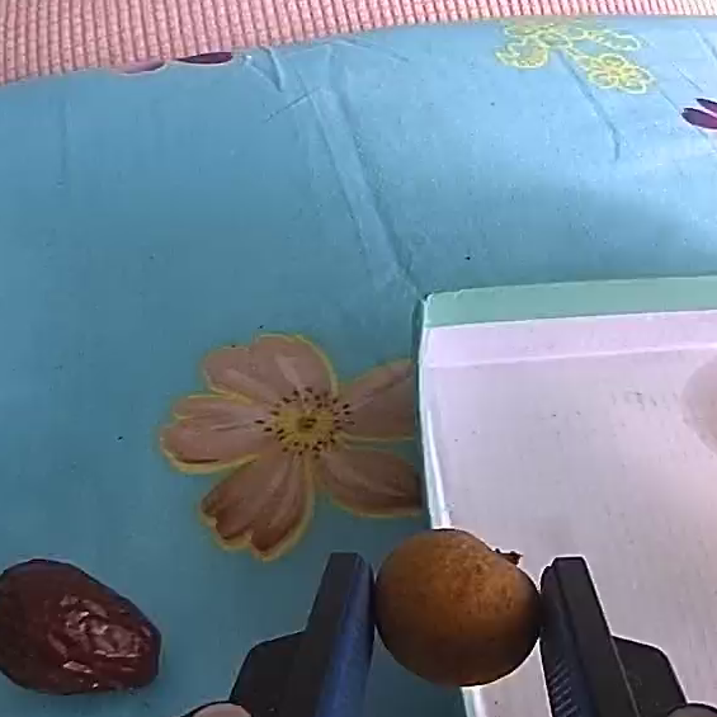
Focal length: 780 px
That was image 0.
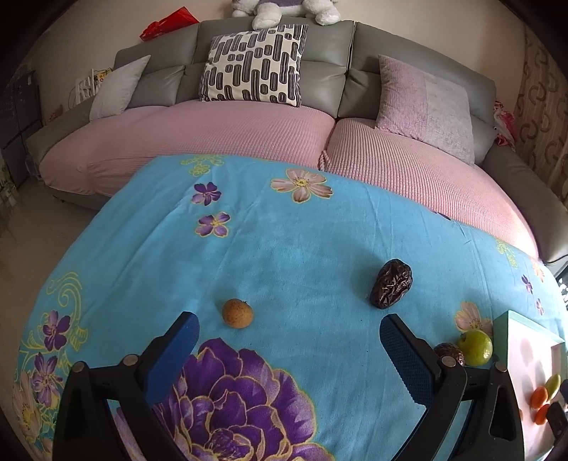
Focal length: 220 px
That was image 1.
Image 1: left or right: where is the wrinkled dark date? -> right
